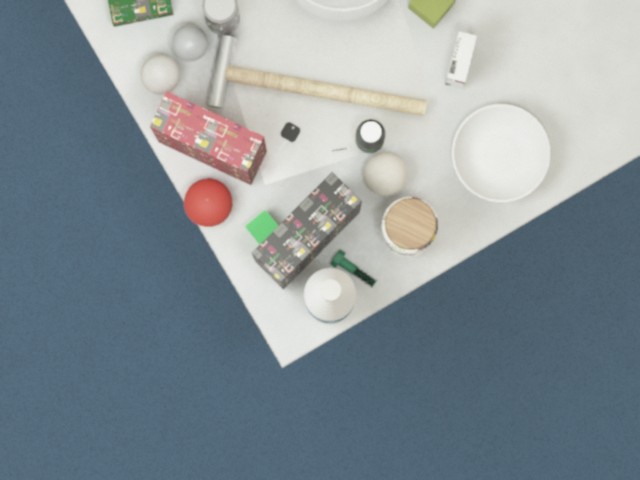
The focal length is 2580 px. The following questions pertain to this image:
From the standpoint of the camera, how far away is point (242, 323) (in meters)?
4.66

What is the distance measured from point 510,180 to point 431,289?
726mm

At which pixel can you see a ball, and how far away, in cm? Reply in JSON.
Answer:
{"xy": [160, 74], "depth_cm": 392.5}

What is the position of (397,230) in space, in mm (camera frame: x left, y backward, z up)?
(-115, -3832, 14)

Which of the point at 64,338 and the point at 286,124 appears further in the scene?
the point at 64,338

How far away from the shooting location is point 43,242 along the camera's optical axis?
4.67 metres

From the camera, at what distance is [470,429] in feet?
15.26

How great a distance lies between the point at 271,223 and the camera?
3.93m

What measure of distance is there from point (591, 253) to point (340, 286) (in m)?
1.05

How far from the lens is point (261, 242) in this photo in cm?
392.9

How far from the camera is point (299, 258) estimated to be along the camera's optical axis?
375.1 cm

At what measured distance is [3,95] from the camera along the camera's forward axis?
469.2 centimetres

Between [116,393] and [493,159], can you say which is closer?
[493,159]

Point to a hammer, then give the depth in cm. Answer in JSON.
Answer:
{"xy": [297, 85], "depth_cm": 396.0}

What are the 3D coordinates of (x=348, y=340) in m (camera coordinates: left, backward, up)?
(-0.052, -4.661, -0.182)

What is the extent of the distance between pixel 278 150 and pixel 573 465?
1.01m

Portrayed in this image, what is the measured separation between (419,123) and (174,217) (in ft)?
2.70

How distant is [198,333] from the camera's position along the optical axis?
4.66 metres
